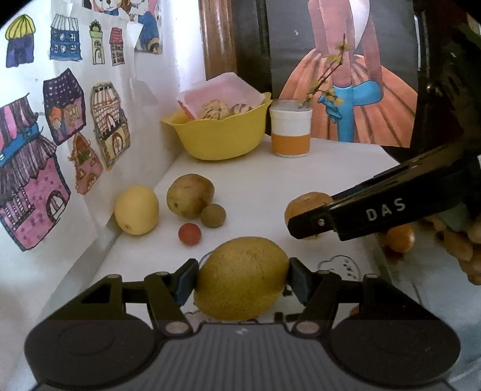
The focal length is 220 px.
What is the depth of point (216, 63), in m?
0.436
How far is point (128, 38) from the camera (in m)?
0.227
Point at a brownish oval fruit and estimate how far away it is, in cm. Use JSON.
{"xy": [399, 238], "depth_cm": 18.1}
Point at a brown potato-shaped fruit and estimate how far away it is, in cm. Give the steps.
Location: (191, 192)
Endpoints: (173, 212), (205, 177)
Size in pixels = √((205 − 173)² + (212 − 177)²) = 47 px
Actual size ≈ 5.6 cm
Depth = focal length × actual size / size in pixels = 220 × 5.6 / 47 = 26.2 cm
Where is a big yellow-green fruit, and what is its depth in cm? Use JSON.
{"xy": [241, 278], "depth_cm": 12.0}
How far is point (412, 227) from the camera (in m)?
0.218
